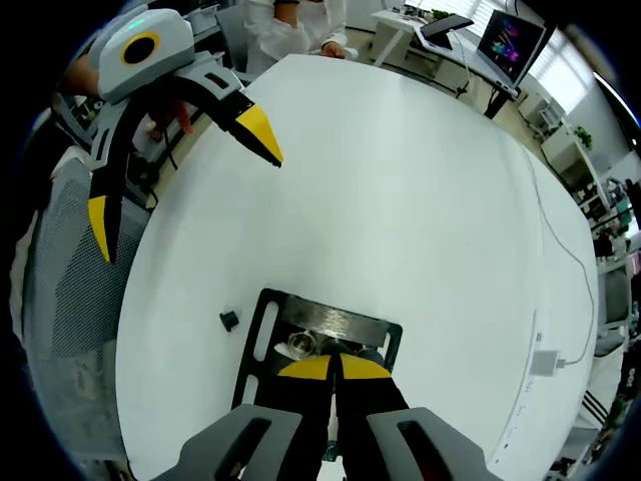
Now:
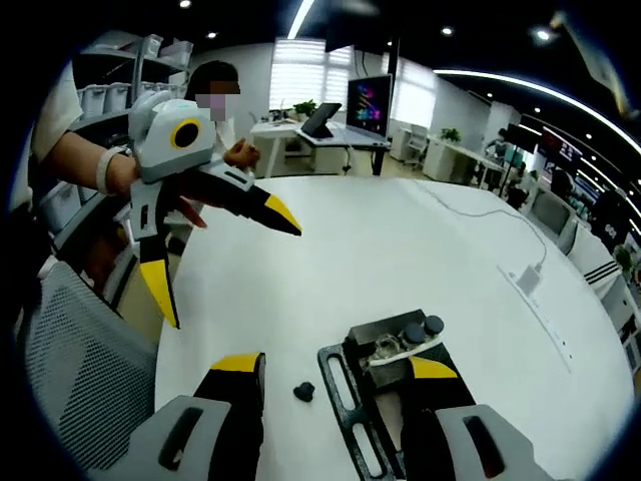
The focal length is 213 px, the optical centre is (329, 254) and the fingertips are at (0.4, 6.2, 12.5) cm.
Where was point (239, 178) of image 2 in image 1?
[221, 82]
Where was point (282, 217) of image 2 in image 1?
[258, 141]
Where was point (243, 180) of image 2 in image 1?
[224, 85]
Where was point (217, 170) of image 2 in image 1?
[197, 73]
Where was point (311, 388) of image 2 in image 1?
[235, 321]
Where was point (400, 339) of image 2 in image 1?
[314, 340]
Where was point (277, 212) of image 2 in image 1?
[252, 133]
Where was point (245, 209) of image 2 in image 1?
[221, 120]
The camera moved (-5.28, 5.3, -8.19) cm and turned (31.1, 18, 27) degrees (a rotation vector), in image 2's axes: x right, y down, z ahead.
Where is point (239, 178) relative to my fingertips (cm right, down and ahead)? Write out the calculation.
Same point in image 1: (221, 82)
Lens distortion: too large to triangulate
Estimated depth ≈ 19.5 cm
Right of the camera ≈ -9.2 cm
Down from the camera ≈ -7.7 cm
From the fingertips = (right, down, depth) − fingertips = (-9.2, -7.7, 19.5) − (0.4, 6.2, 12.5) = (-9.6, -13.9, 7.0) cm
Would closing now pinch that exact spot? no
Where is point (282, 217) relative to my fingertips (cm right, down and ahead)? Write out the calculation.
Same point in image 1: (258, 141)
Lens distortion: too large to triangulate
Estimated depth ≈ 20.2 cm
Right of the camera = (x − centre x) × depth ÷ focal length = (282 − 329) × 20.2 ÷ 213 = -4.5 cm
Down from the camera = (y − centre y) × depth ÷ focal length = (217 − 254) × 20.2 ÷ 213 = -3.5 cm
From the fingertips = (right, down, depth) − fingertips = (-4.5, -3.5, 20.2) − (0.4, 6.2, 12.5) = (-4.9, -9.7, 7.7) cm
Would closing now pinch that exact spot? no
